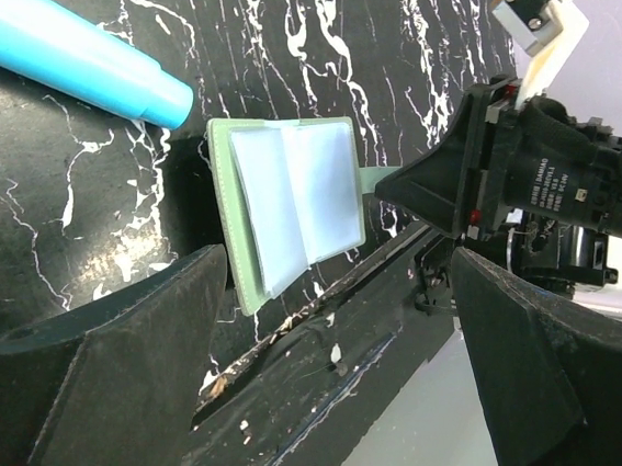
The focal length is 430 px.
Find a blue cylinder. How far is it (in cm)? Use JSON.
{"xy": [52, 46], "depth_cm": 16.7}
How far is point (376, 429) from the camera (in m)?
0.379
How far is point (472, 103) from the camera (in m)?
0.255
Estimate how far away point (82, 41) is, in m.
0.175
